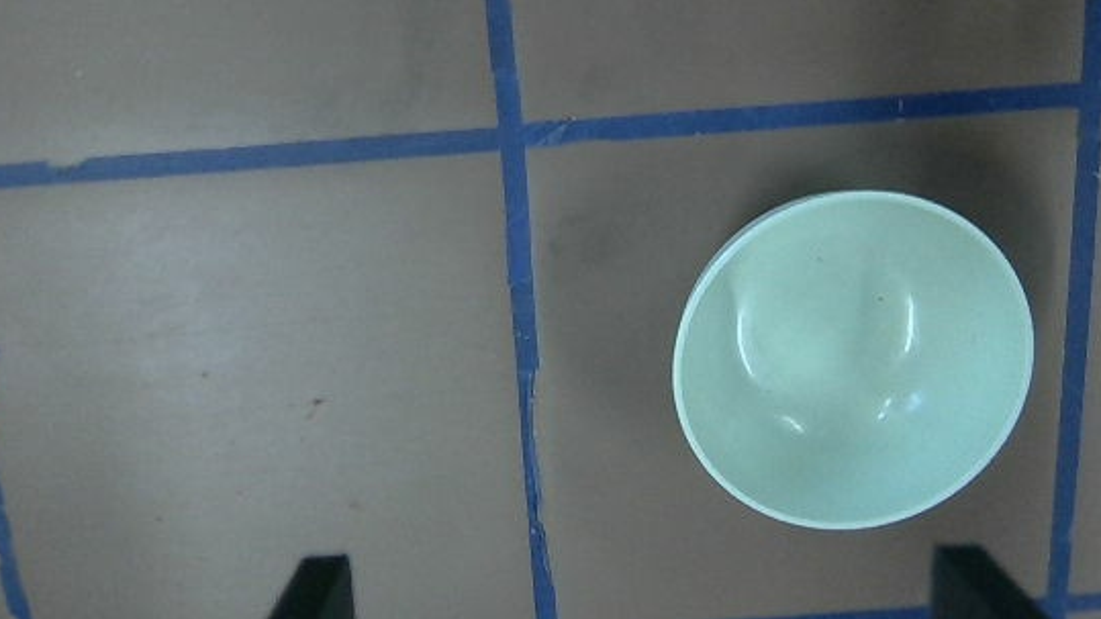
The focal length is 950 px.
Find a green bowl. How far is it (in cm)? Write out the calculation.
Pixel: (852, 362)
Opposite edges: (853, 193), (853, 528)
Apparent span = 528 - 193 = 335 px
Physical span ~ 13.1 cm
Distance = focal length * physical span / apparent span = 950 * 13.1 / 335 = 37.1 cm
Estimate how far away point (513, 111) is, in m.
0.384
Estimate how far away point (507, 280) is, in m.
0.401
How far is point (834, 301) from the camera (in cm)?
39.9
